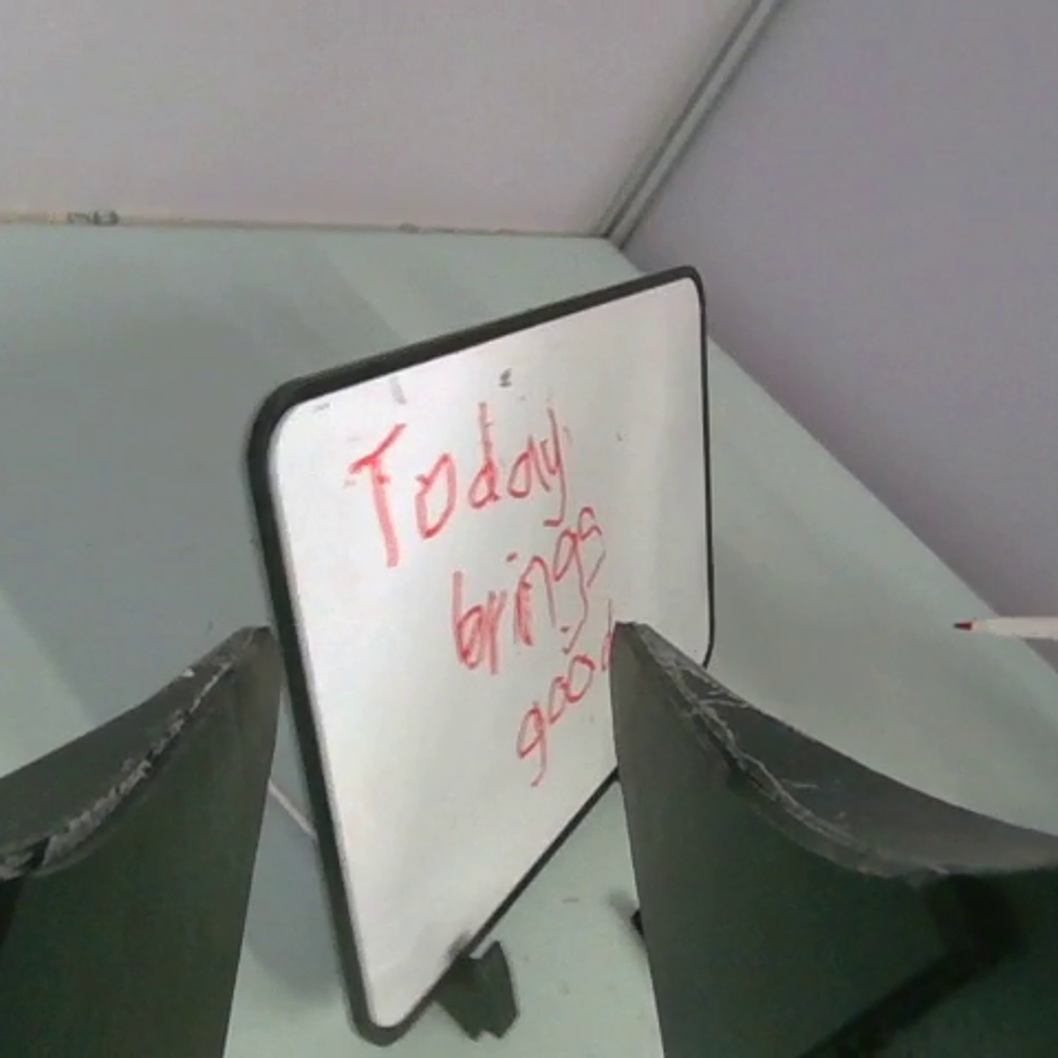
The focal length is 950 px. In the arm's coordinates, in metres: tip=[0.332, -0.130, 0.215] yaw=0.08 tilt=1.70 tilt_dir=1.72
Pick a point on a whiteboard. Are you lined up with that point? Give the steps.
Whiteboard: pixel (477, 468)
Where the gripper would land, going straight down: below the picture
Offset right in the picture ≈ 0.040 m
Offset up in the picture ≈ 0.143 m
Picture right, in the arm's axes = (cos(yaw), sin(yaw)) = (cos(0.08), sin(0.08)) = (0.997, 0.080)
Picture up, in the arm's axes = (-sin(yaw), cos(yaw)) = (-0.080, 0.997)
Move = offset right * picture right + offset up * picture up = 0.040 * (0.997, 0.080) + 0.143 * (-0.080, 0.997) = (0.028, 0.146) m
New position = tip + move = (0.332, -0.130) + (0.028, 0.146) = (0.360, 0.016) m
Length of the move = sqrt(0.028^2 + 0.146^2) = 0.149 m
Lined up (within 0.02 m)? 0.149 >= 0.02, so no
